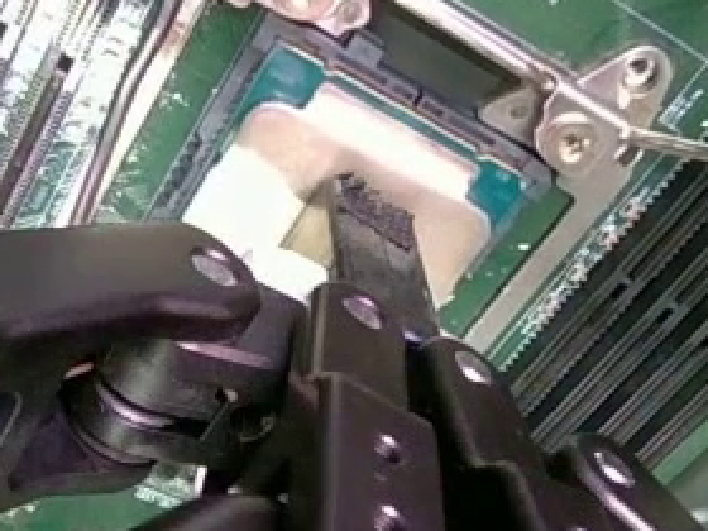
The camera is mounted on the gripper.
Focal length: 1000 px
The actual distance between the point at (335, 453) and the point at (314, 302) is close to 3.4 cm.
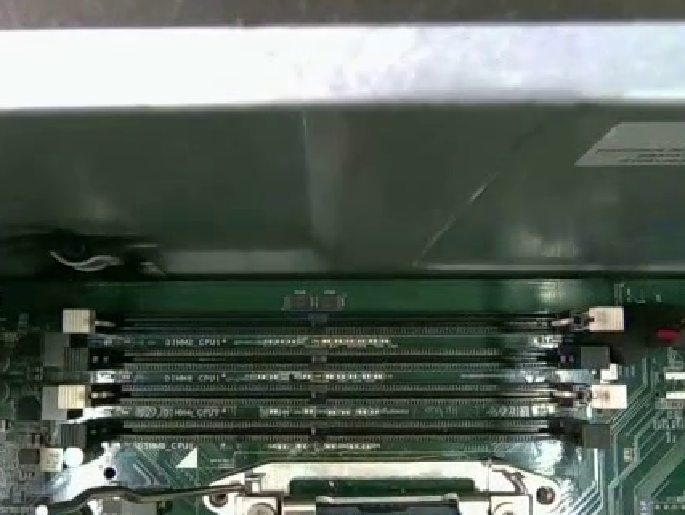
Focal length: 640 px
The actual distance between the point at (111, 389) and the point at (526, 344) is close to 12.0 cm.
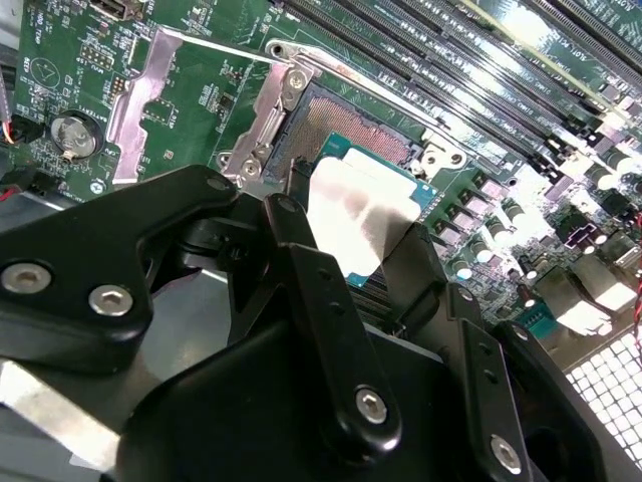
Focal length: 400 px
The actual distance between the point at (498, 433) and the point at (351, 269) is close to 9.7 cm.
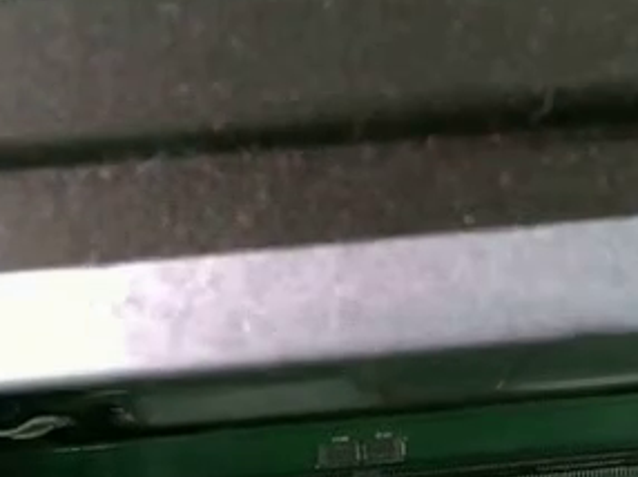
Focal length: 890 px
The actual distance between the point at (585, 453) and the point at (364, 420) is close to 4.6 cm.
